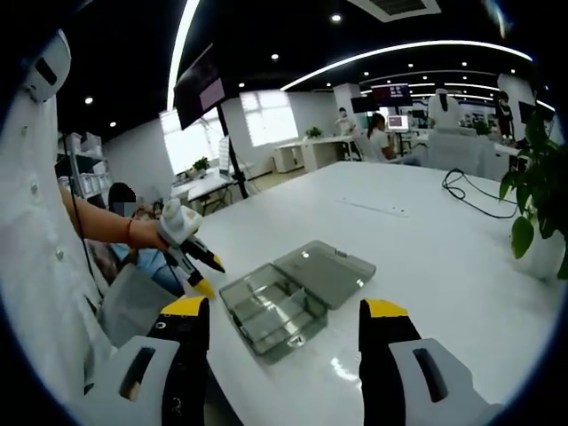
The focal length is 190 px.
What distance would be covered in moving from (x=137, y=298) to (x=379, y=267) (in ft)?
1.49

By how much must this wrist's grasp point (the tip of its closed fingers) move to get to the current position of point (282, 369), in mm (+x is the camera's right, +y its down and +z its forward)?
(-6, 144, 66)

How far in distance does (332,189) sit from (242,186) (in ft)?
1.91

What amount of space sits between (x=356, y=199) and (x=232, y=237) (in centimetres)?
44.8

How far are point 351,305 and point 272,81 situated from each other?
5.99 meters

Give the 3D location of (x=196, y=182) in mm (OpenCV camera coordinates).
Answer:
(-1241, -494, 2421)

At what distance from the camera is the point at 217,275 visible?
0.42m

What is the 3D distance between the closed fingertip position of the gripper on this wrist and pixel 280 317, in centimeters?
18.2

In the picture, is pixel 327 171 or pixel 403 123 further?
pixel 403 123

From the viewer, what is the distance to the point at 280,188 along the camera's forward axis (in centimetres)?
98.5

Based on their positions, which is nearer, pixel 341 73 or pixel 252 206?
pixel 252 206

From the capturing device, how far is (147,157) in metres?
3.70

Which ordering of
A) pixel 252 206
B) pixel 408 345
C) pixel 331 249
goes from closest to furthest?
pixel 408 345 → pixel 331 249 → pixel 252 206

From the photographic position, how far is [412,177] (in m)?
0.71

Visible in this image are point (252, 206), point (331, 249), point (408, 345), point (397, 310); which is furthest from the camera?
point (252, 206)

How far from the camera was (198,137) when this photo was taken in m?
4.23

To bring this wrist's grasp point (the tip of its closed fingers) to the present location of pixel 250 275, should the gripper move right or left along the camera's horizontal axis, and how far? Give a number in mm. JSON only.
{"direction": "left", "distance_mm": 66}

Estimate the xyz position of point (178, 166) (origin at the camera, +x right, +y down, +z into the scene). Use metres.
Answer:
(-2.693, -1.299, 4.131)

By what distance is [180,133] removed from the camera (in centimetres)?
399.7

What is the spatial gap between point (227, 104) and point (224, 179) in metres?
4.62

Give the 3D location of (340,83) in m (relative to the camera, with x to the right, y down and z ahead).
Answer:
(1.764, -4.213, 4.648)

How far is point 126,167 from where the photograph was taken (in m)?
3.41

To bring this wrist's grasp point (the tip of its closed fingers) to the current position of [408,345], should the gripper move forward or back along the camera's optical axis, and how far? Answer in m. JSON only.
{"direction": "back", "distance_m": 0.064}

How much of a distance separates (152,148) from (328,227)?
508.1 cm

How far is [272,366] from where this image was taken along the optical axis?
7.84 inches

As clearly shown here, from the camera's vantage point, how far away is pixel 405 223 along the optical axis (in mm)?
426

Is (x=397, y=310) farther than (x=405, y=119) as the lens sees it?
No
